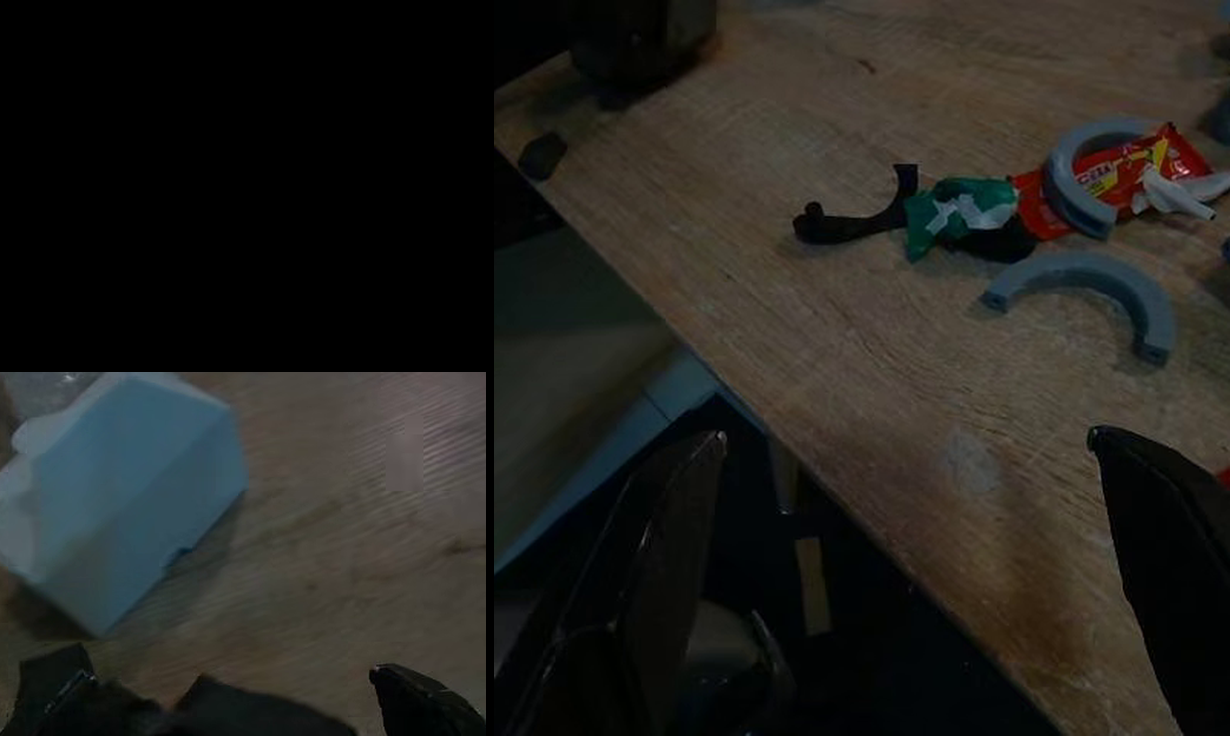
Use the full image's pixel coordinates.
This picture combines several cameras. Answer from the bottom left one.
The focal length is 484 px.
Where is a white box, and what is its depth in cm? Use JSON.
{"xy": [115, 539], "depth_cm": 19.2}
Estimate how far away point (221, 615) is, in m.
0.193
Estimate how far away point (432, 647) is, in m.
0.162
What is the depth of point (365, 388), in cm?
22.1
